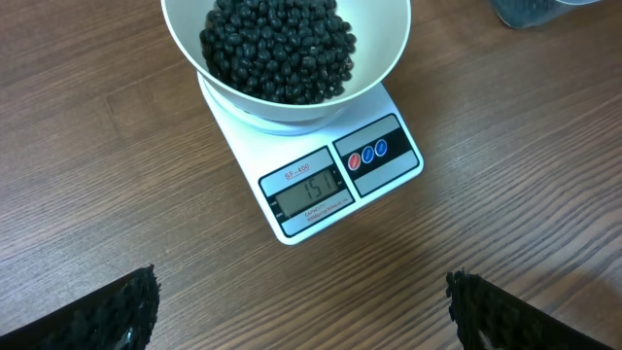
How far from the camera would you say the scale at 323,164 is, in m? Approximately 0.273 metres
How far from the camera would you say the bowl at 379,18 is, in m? Approximately 0.251 metres
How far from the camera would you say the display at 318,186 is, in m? Approximately 0.271 metres
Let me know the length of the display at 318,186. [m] Approximately 0.051 metres
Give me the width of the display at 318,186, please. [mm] Approximately 21 millimetres
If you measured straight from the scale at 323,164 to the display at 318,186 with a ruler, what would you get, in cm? Approximately 1.9 centimetres
